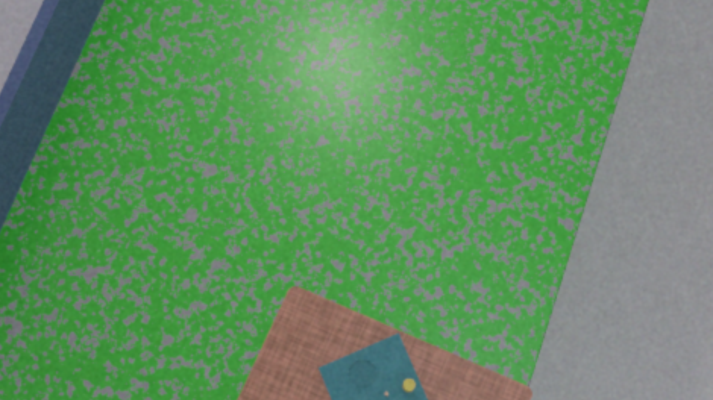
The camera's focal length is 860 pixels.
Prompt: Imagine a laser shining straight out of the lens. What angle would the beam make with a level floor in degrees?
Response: 75

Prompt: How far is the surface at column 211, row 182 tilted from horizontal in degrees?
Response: 0

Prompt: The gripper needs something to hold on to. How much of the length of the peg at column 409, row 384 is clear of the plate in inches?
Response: 2.1

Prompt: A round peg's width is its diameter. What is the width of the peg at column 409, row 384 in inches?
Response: 0.6

